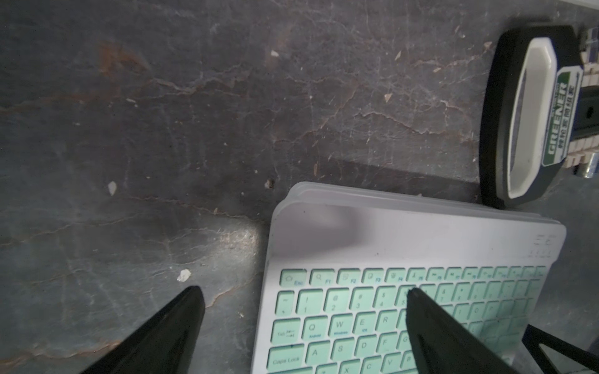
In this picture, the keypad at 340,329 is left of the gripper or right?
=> Right
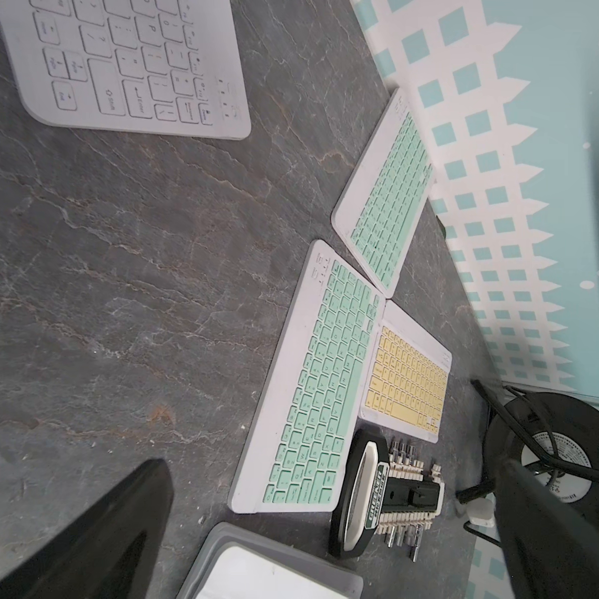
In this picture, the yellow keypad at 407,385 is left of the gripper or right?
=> Right
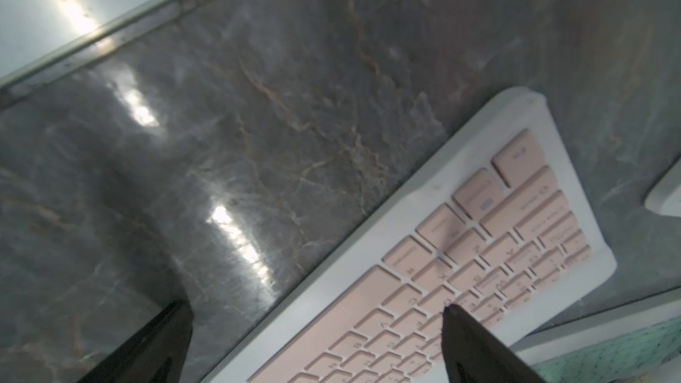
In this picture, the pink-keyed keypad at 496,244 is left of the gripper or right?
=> Right
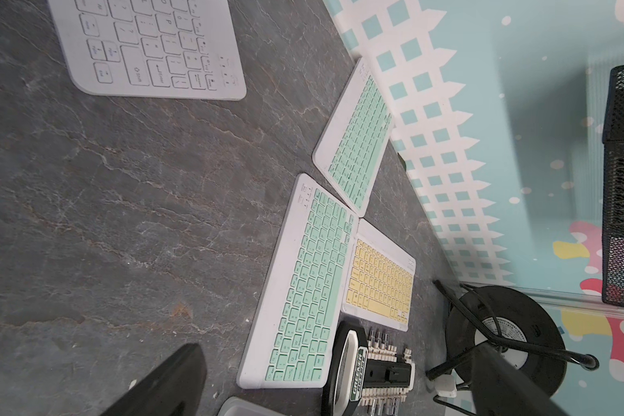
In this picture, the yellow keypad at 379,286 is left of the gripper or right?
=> Right
